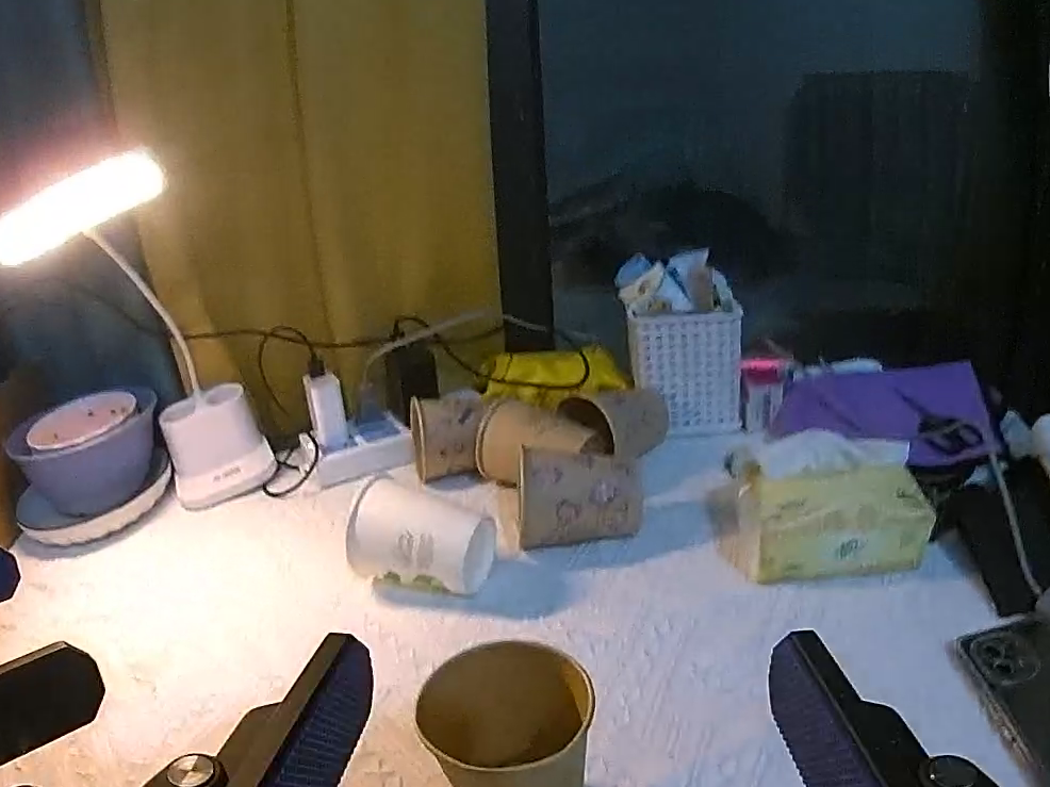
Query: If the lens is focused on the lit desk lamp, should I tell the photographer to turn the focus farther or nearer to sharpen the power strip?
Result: Farther
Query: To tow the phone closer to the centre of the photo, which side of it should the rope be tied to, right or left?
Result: Left
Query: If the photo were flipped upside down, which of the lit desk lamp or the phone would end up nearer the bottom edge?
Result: The lit desk lamp
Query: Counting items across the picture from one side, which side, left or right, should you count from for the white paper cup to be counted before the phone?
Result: Left
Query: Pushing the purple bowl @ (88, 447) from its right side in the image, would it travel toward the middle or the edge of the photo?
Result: The edge
